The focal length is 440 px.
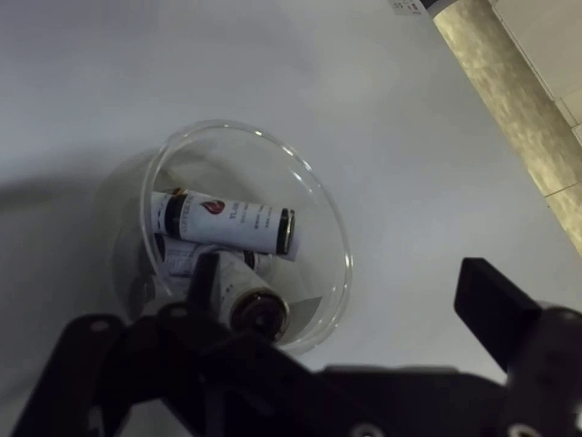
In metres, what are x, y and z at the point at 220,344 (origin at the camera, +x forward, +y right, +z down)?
(0.094, -0.015, 0.027)

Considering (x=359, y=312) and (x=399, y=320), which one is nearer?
(x=359, y=312)

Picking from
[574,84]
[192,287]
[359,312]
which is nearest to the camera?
[192,287]

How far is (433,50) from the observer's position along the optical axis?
666mm

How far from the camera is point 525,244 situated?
58.7cm

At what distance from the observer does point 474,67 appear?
2.92 meters

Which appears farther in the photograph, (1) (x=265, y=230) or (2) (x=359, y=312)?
(2) (x=359, y=312)

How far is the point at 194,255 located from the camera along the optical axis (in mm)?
232

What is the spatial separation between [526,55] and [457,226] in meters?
3.65

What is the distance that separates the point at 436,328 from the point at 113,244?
11.21 inches

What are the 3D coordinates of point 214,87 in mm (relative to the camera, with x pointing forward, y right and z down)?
(338, -58, -101)

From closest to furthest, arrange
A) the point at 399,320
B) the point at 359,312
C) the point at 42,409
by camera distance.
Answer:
the point at 42,409 → the point at 359,312 → the point at 399,320

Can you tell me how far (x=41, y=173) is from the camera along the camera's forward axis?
0.738 feet

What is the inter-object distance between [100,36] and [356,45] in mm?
315

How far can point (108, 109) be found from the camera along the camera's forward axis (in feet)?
0.88

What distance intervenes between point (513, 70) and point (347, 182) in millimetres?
3533

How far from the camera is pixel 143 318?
119 mm

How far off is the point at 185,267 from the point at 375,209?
22.4cm

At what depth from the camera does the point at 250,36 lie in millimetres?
393

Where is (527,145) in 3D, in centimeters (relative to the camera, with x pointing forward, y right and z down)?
(289.7, 146.4, -45.6)

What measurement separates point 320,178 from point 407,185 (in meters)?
0.12

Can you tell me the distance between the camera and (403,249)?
16.20 inches
